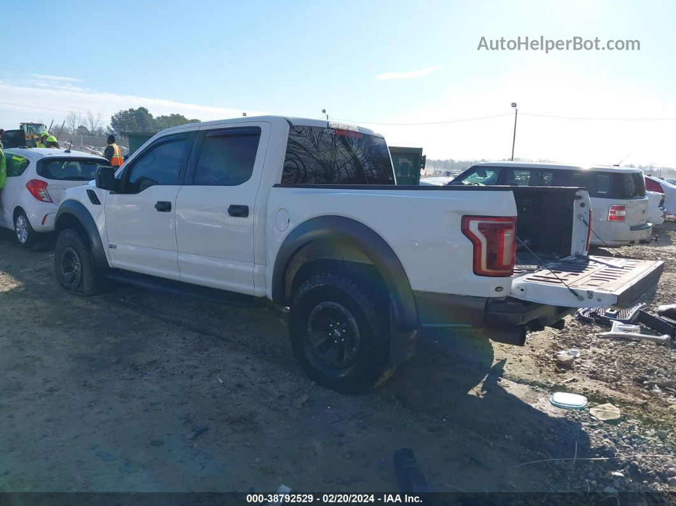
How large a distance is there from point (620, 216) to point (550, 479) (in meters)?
6.97

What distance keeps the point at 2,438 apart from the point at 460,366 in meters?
3.45

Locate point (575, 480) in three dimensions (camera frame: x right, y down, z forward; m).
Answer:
(1.36, 1.30, 2.93)

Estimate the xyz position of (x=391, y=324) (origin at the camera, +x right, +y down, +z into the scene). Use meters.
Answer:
(0.37, 0.49, 3.55)

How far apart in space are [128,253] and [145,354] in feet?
4.30

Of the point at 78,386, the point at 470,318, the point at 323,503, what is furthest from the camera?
the point at 78,386

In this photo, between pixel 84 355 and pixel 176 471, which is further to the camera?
pixel 84 355

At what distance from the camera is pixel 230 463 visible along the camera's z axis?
9.90 ft

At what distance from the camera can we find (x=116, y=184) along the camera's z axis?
5.24m

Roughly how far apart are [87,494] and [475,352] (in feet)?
11.2

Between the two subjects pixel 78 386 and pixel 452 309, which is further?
pixel 78 386

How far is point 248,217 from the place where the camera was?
13.9 feet

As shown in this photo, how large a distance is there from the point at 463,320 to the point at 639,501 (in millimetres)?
1319

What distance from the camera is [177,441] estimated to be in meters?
3.23

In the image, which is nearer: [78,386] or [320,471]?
[320,471]

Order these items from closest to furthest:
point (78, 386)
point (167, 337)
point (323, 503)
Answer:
point (323, 503), point (78, 386), point (167, 337)

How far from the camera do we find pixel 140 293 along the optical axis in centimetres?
650

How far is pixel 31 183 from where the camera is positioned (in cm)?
838

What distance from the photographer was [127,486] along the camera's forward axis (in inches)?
109

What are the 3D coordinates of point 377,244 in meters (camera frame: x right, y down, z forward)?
(0.26, -0.06, 3.46)

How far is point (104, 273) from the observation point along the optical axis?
5.95m

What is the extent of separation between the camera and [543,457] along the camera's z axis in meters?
3.16

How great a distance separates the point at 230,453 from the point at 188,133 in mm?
3041
